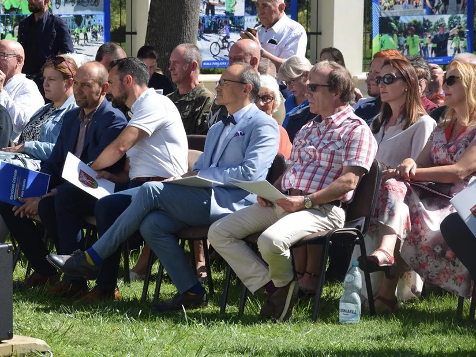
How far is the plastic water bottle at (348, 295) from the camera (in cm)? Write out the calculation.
Opposite edges: (353, 260), (349, 323)
True size ≈ 36.7 cm
Size in pixels = √((353 - 349)² + (323 - 260)²) = 63 px
Focal length ≈ 1740 px
Depth = focal length · true size / size in pixels = 1740 · 36.7 / 63 = 1013.6 cm
